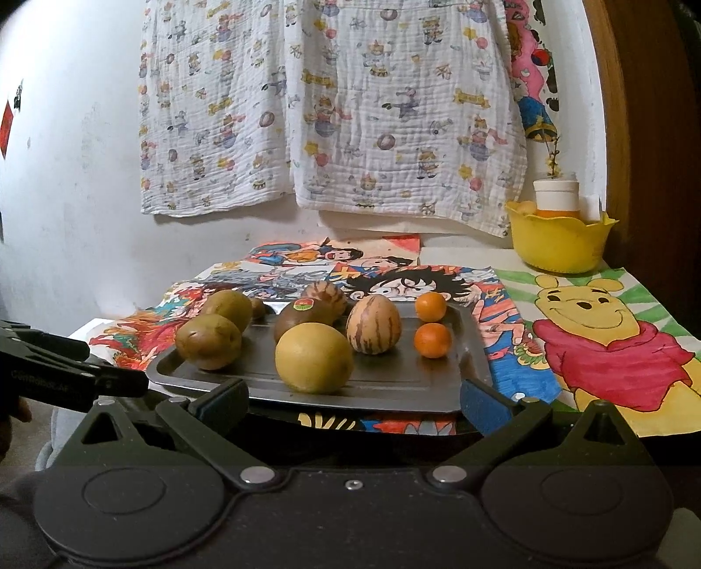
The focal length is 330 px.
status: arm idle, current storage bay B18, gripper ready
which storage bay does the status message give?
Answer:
bay B18
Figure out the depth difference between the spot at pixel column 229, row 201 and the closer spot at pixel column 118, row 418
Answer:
Roughly 66.4cm.
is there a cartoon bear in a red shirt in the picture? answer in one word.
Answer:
yes
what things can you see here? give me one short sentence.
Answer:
there's a dark metal tray of assorted fruit on a table with colourful cartoon pictures, a yellow bowl holding a white pot, a patterned cloth on the wall and black gripper parts.
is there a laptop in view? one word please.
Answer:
no
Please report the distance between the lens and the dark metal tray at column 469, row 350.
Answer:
Roughly 27.1cm from the viewpoint.
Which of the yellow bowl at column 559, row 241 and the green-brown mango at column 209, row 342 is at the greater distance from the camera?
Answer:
The yellow bowl, by depth.
